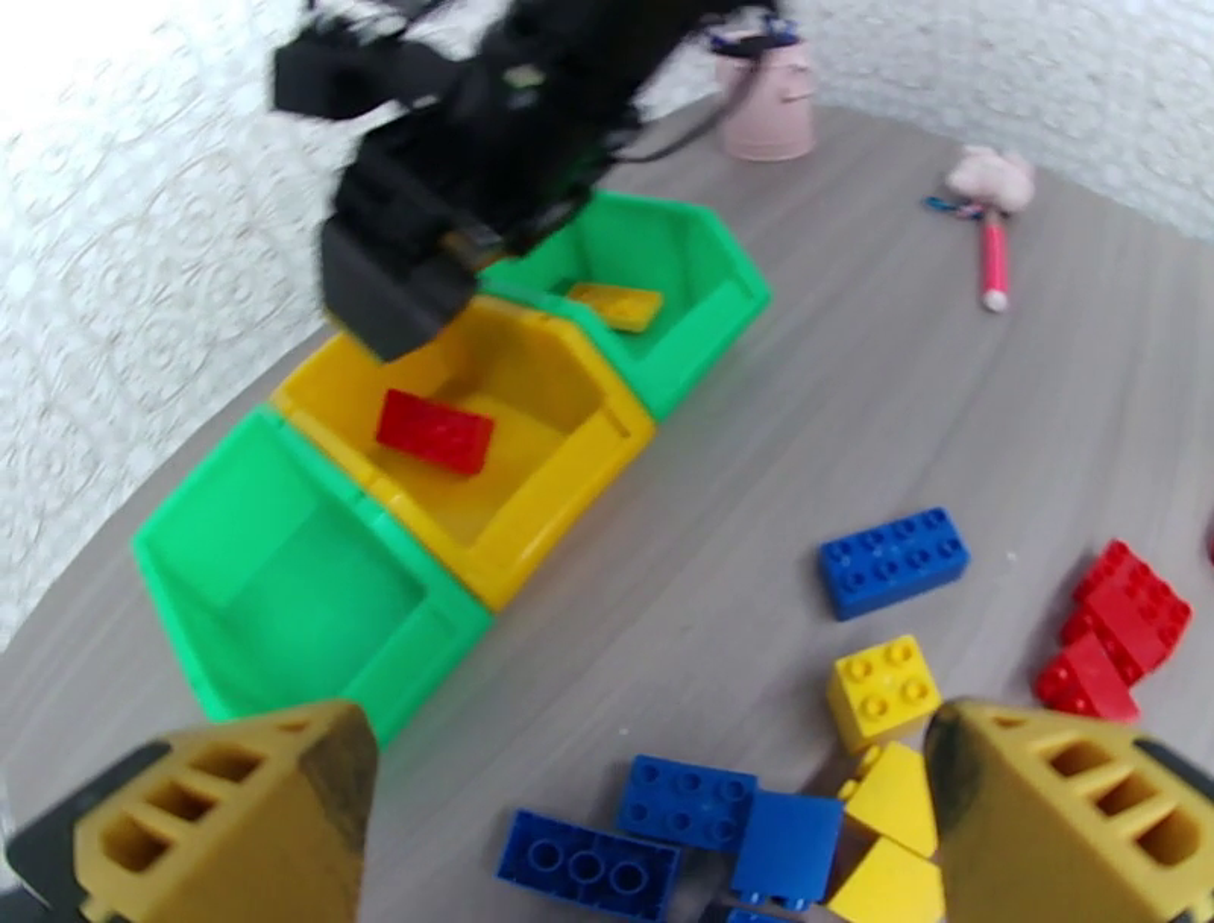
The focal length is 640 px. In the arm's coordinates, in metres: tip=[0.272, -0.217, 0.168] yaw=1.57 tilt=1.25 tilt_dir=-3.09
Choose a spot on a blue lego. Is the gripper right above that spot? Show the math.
Blue lego: pixel (676, 802)
Spot straight below the gripper: (703, 848)
Error right in the picture ≈ -0.010 m
Error up in the picture ≈ 0.020 m
Picture right, in the arm's axes = (cos(yaw), sin(yaw)) = (cos(1.57), sin(1.57)) = (0.001, 1.000)
Picture up, in the arm's axes = (-sin(yaw), cos(yaw)) = (-1.000, 0.001)
Move = error right × picture right + error up × picture up = -0.010 × (0.001, 1.000) + 0.020 × (-1.000, 0.001) = (-0.020, -0.010) m
Target = tip + move = (0.272, -0.217) + (-0.020, -0.010) = (0.252, -0.227) m
Distance to move = √((-0.020)² + (-0.010)²) = 0.022 m
Lined up (within 0.02 m)? 0.022 ≥ 0.02, so no
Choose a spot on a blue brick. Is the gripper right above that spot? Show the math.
Blue brick: pixel (609, 873)
Spot straight below the gripper: (703, 848)
Error right in the picture ≈ -0.035 m
Error up in the picture ≈ -0.009 m
Picture right, in the arm's axes = (cos(yaw), sin(yaw)) = (cos(1.57), sin(1.57)) = (0.001, 1.000)
Picture up, in the arm's axes = (-sin(yaw), cos(yaw)) = (-1.000, 0.001)
Move = error right × picture right + error up × picture up = -0.035 × (0.001, 1.000) + (-0.009) × (-1.000, 0.001) = (0.009, -0.035) m
Target = tip + move = (0.272, -0.217) + (0.009, -0.035) = (0.281, -0.252) m
Distance to move = √(0.009² + (-0.035)²) = 0.036 m
Lined up (within 0.02 m)? 0.036 ≥ 0.02, so no
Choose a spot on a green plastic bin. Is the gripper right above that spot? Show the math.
Green plastic bin: pixel (293, 591)
Spot straight below the gripper: (703, 848)
Error right in the picture ≈ -0.225 m
Error up in the picture ≈ 0.132 m
Picture right, in the arm's axes = (cos(yaw), sin(yaw)) = (cos(1.57), sin(1.57)) = (0.001, 1.000)
Picture up, in the arm's axes = (-sin(yaw), cos(yaw)) = (-1.000, 0.001)
Move = error right × picture right + error up × picture up = -0.225 × (0.001, 1.000) + 0.132 × (-1.000, 0.001) = (-0.132, -0.225) m
Target = tip + move = (0.272, -0.217) + (-0.132, -0.225) = (0.140, -0.442) m
Distance to move = √((-0.132)² + (-0.225)²) = 0.261 m
Lined up (within 0.02 m)? 0.261 ≥ 0.02, so no
